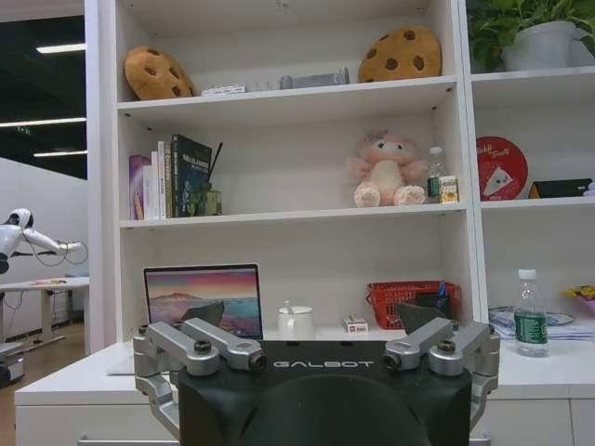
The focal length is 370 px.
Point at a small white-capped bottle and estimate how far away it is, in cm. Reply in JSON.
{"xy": [530, 317], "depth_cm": 74.4}
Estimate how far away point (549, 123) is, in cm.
117.5
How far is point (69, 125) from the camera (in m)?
6.84
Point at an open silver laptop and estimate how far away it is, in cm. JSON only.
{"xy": [203, 295], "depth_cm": 92.9}
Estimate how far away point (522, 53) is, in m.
1.00
